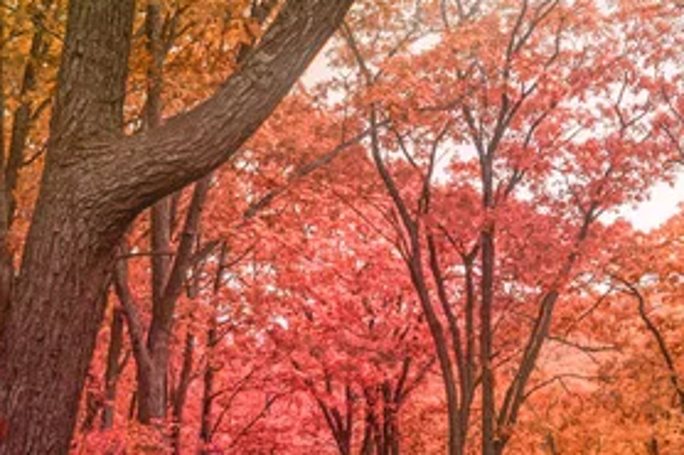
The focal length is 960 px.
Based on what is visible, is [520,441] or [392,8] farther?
[520,441]

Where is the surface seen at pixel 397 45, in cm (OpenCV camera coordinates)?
(103, -324, 1757)

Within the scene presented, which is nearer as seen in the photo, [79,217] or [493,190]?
[79,217]

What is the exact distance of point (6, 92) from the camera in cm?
1360

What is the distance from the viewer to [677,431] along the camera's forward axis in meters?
17.1

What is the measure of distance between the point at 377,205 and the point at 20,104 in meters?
7.89

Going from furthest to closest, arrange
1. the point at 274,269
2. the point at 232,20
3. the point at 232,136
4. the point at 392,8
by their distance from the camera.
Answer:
the point at 274,269 → the point at 392,8 → the point at 232,20 → the point at 232,136

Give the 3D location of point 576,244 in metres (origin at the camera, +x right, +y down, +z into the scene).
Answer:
(4.53, 0.32, 18.20)

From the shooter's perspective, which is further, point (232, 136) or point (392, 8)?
point (392, 8)

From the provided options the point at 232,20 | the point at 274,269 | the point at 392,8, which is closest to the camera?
the point at 232,20

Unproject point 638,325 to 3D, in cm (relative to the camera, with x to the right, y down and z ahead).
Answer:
(728, 240, 2289)

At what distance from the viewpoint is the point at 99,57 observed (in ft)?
20.3

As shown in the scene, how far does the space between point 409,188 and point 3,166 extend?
7888mm

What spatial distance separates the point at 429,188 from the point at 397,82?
8.50ft

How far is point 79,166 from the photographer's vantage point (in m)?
5.89

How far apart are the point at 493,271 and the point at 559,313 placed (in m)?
3.95

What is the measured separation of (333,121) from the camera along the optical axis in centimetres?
1773

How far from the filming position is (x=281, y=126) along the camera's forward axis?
55.7 ft

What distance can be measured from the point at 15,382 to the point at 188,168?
166 centimetres

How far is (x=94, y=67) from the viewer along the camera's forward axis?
6168 mm

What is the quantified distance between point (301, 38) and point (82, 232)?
171 cm

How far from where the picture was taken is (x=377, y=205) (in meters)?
18.1

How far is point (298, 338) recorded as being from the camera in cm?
2226
